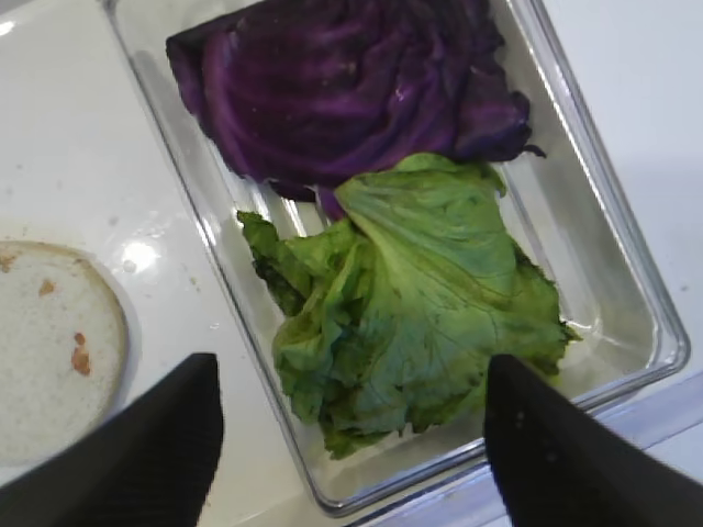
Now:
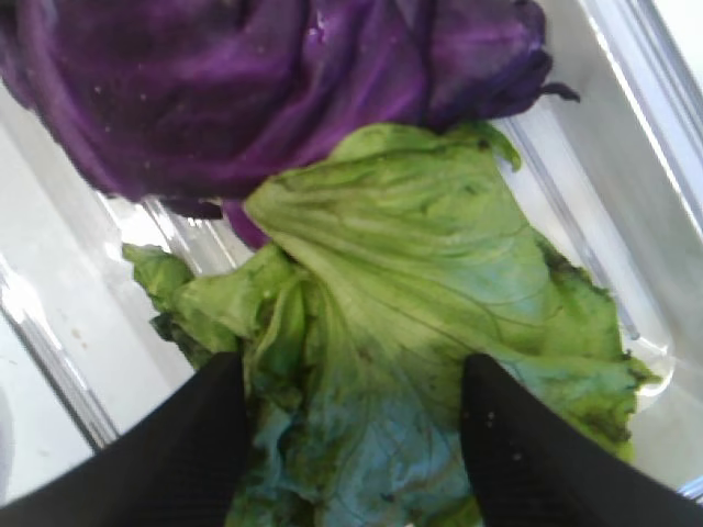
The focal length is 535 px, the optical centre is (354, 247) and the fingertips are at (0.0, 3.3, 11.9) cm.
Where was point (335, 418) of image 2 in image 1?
[374, 329]
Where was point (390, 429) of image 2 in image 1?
[407, 342]
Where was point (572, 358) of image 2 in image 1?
[526, 316]
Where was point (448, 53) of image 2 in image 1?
[469, 118]
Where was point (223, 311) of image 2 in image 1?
[309, 256]
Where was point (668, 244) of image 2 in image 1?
[595, 256]
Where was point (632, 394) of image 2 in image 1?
[562, 346]
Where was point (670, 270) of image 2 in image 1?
[597, 276]
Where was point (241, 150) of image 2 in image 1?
[339, 157]
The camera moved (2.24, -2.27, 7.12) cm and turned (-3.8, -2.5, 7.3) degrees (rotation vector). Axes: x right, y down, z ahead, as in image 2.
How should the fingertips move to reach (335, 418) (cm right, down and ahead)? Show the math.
In image 1: (374, 329)
Lens distortion: small
Corrected for the turn = (374, 329) rotated by (3.8, 2.5, -7.3) degrees = (405, 289)
Disparity in y = 289 − 418 = -129 px
Pixels from centre = 289 − 247 = 42 px
Depth = (focal length × move down − pixels from centre × move ahead) / disparity = (535 × (-2.27) − 42 × 7.12) / (-129) = (-1214.45 − 299.04) / (-129) = -1513.49 / (-129) = 11.7 cm
Right of the camera = (x − centre x) × depth / focal length = (335 − 354) × 11.7 / 535 = -0.4 cm
Down from the camera = (y − centre y) × depth / focal length = (418 − 247) × 11.7 / 535 = 3.7 cm
From the fingertips = (right, down, depth) − fingertips = (-0.4, 3.7, 11.7) − (0.0, 3.3, 11.9) = (-0.4, 0.4, -0.2) cm
Would the fingertips close on that exact spot? yes
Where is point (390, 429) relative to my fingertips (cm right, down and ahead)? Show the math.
In image 1: (407, 342)
Lens distortion: small
Corrected for the turn = (407, 342) rotated by (3.8, 2.5, -7.3) degrees = (439, 297)
Disparity in y = 297 − 429 = -132 px
Pixels from centre = 297 − 247 = 50 px
Depth = (focal length × move down − pixels from centre × move ahead) / disparity = (535 × (-2.27) − 50 × 7.12) / (-132) = (-1214.45 − 356) / (-132) = -1570.45 / (-132) = 11.9 cm
Right of the camera = (x − centre x) × depth / focal length = (390 − 354) × 11.9 / 535 = 0.8 cm
Down from the camera = (y − centre y) × depth / focal length = (429 − 247) × 11.9 / 535 = 4.0 cm
From the fingertips = (right, down, depth) − fingertips = (0.8, 4.0, 11.9) − (0.0, 3.3, 11.9) = (0.8, 0.7, 0.0) cm
Would the fingertips close on that exact spot? yes
